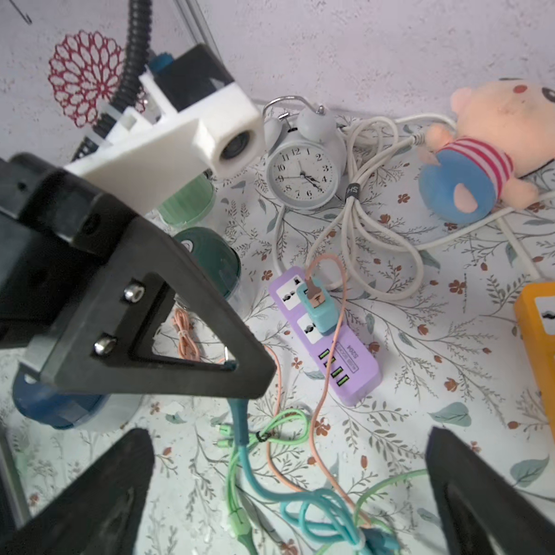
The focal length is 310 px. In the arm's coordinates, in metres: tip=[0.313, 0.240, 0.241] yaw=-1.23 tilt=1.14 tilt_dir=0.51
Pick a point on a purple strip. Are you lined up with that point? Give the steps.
Purple strip: at (350, 370)
Where the gripper would land, going straight down: (381, 498)
Error right in the picture ≈ -0.011 m
Error up in the picture ≈ 0.095 m
Picture right, in the arm's axes = (cos(yaw), sin(yaw)) = (cos(-1.23), sin(-1.23)) = (0.334, -0.942)
Picture up, in the arm's axes = (-sin(yaw), cos(yaw)) = (0.942, 0.334)
Move = error right × picture right + error up × picture up = -0.011 × (0.334, -0.942) + 0.095 × (0.942, 0.334) = (0.086, 0.042) m
Target = tip + move = (0.313, 0.240) + (0.086, 0.042) = (0.399, 0.282) m
Distance to move = √(0.086² + 0.042²) = 0.096 m
Lined up (within 0.02 m)? 0.096 ≥ 0.02, so no
